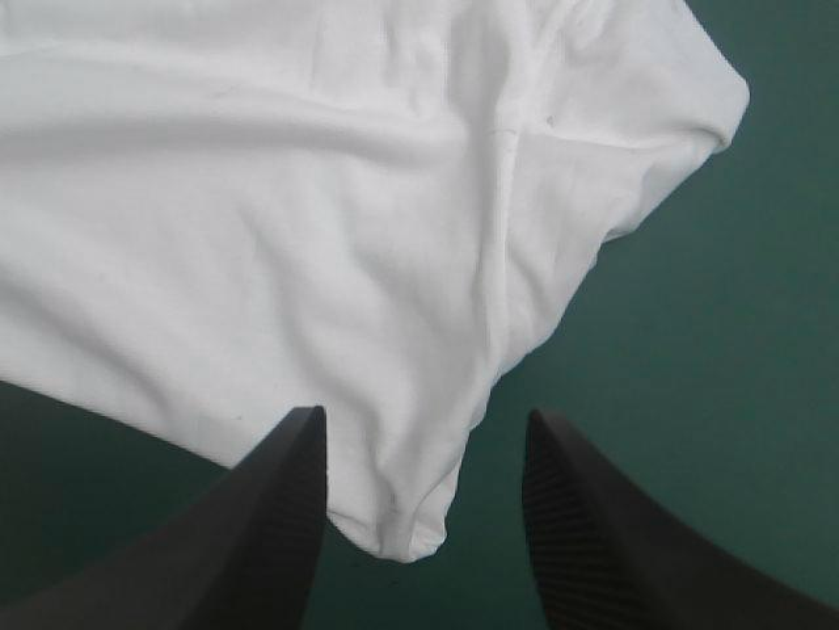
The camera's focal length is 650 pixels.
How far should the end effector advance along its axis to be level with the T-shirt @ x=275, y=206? 19cm
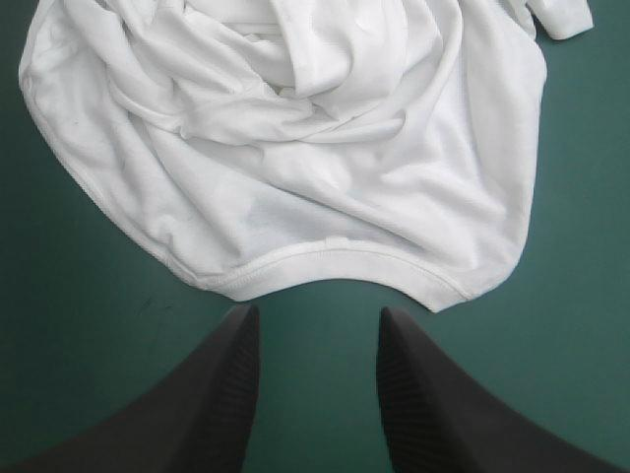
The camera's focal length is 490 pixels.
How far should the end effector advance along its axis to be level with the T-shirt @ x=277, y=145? 22cm
